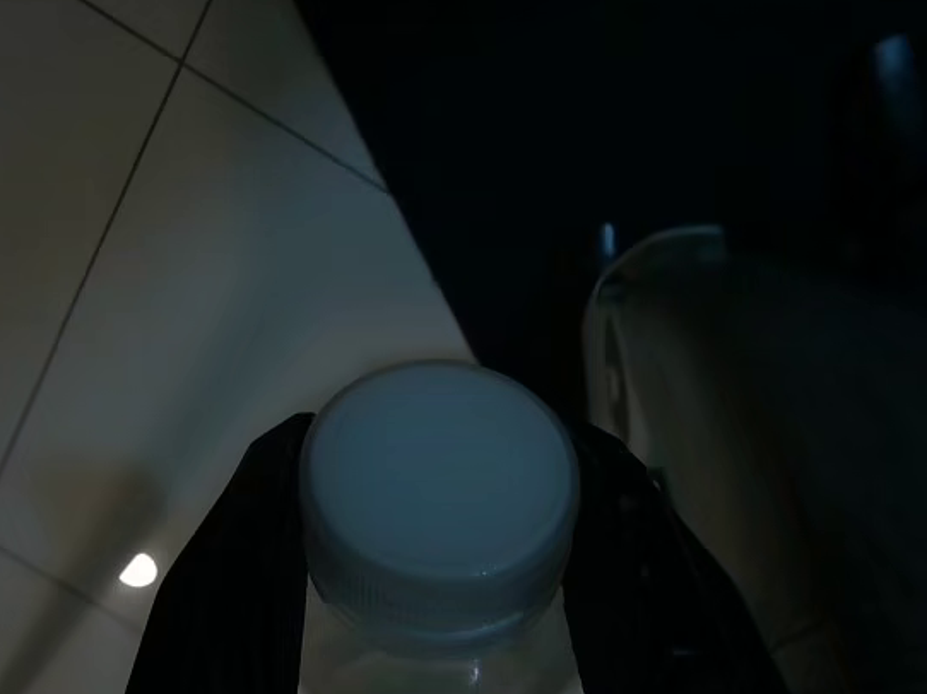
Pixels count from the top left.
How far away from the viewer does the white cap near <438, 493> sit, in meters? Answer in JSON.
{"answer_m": 0.083}

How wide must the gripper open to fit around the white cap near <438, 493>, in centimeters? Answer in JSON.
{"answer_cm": 3.3}

